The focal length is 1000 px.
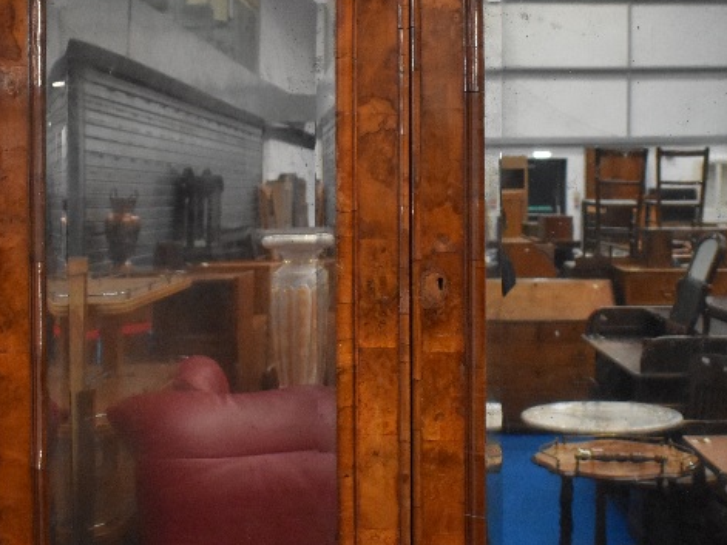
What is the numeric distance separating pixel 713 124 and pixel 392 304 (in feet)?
1.73

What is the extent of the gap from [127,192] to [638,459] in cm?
84

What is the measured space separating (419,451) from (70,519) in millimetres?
516

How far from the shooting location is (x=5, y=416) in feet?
4.80

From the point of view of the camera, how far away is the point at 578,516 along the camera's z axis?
4.82ft

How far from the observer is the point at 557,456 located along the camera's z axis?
57.7 inches

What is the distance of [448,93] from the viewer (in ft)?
4.56

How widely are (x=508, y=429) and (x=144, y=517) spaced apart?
54 cm

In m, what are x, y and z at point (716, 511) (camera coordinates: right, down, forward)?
(0.51, 0.35, 1.46)

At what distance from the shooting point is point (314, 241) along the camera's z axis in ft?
4.69

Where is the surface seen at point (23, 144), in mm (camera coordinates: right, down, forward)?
(-476, -181, 1421)

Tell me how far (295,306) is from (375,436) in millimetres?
216

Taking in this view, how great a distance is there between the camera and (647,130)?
1414 mm

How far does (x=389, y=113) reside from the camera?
4.56 feet

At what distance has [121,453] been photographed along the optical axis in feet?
4.90

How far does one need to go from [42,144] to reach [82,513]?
536 millimetres

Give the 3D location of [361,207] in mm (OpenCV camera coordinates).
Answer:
(-1, -92, 1407)

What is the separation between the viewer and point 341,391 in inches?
56.5
